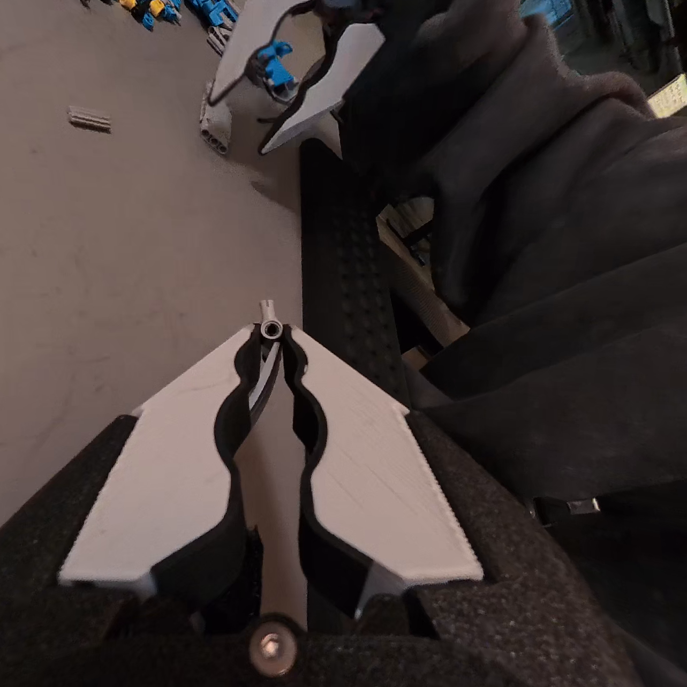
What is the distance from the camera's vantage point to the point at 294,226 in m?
0.364

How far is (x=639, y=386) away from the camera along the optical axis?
27.9 cm

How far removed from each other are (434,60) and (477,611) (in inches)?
15.68

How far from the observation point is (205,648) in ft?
0.155

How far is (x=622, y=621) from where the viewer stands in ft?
0.823

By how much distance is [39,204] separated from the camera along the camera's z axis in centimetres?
16.4

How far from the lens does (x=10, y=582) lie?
5.3 centimetres

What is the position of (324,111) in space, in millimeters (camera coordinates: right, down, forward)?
(-18, -155, 302)

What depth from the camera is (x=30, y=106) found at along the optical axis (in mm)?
185

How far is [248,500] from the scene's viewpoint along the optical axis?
183 mm

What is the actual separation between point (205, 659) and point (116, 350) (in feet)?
0.472

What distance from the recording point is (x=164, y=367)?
179 mm

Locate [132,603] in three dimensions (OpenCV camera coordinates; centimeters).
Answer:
(-3.0, 3.6, 5.4)

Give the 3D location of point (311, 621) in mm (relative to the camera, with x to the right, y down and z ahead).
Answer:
(-16, 119, 177)
